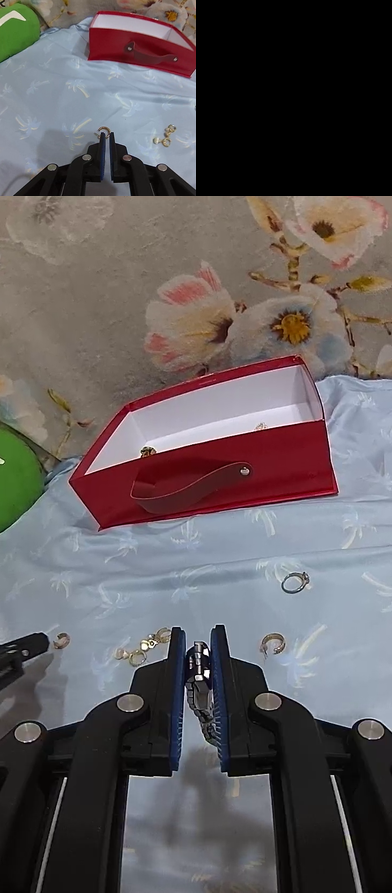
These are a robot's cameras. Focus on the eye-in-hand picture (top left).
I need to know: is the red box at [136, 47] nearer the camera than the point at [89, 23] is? yep
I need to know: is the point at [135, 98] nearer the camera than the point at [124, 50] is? yep
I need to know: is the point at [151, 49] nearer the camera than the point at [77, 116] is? nope
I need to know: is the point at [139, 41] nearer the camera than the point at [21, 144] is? nope
